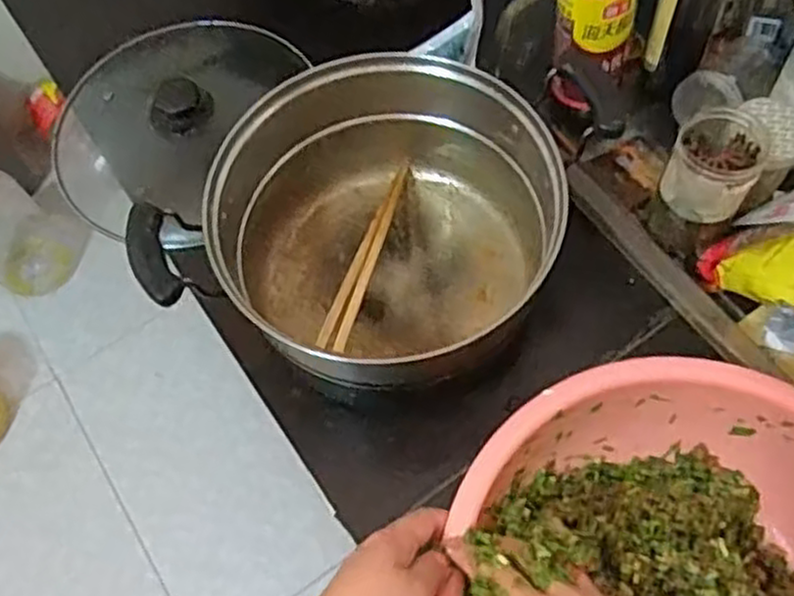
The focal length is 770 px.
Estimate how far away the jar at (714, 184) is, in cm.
57.9
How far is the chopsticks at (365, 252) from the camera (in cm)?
59.6
